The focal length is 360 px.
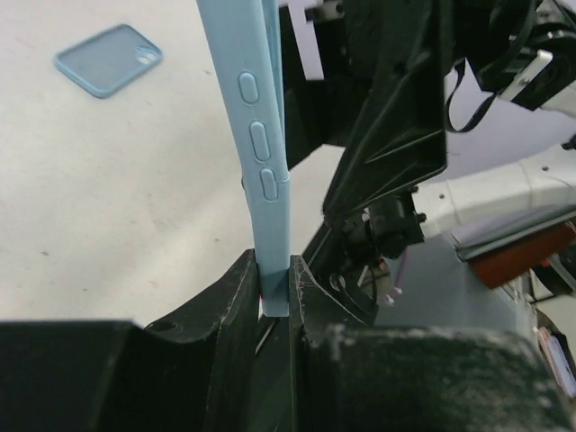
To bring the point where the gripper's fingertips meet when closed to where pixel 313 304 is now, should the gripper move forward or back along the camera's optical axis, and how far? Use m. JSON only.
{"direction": "back", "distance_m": 0.059}

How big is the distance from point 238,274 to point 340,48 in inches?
6.95

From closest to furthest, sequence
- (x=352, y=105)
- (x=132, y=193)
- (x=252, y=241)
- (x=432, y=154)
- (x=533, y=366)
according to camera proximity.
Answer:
(x=533, y=366), (x=432, y=154), (x=352, y=105), (x=132, y=193), (x=252, y=241)

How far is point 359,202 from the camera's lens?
0.606 feet

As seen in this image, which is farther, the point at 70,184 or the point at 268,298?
the point at 70,184

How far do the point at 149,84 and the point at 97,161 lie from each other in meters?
0.163

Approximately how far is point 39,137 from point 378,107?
0.392m

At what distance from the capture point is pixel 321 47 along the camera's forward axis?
234 millimetres

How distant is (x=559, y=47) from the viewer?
238 mm

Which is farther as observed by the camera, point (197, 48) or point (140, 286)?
point (197, 48)

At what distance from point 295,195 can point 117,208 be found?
27.7cm

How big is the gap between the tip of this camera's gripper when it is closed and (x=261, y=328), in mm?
322

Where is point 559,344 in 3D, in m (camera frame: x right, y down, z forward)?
(0.813, 0.369, 1.040)

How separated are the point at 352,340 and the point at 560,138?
0.823 m

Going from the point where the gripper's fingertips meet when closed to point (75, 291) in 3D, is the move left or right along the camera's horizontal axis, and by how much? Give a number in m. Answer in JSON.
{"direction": "left", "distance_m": 0.204}

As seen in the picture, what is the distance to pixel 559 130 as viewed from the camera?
0.652m

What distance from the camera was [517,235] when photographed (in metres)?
0.726

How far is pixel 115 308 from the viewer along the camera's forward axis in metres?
0.361

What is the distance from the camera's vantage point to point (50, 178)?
0.380 metres

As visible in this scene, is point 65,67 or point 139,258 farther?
point 65,67

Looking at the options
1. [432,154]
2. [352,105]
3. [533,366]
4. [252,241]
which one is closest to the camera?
[533,366]

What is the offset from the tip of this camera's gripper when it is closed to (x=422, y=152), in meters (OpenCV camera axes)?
(0.081, -0.055, 0.047)

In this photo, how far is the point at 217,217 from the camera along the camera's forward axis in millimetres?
481

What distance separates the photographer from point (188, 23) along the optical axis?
62.7 cm

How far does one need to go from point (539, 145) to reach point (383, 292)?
0.428m

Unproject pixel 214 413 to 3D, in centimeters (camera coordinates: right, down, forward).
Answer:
(-1.4, 3.7, 6.7)

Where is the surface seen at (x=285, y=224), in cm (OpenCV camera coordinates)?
(0.0, 0.1, 11.5)
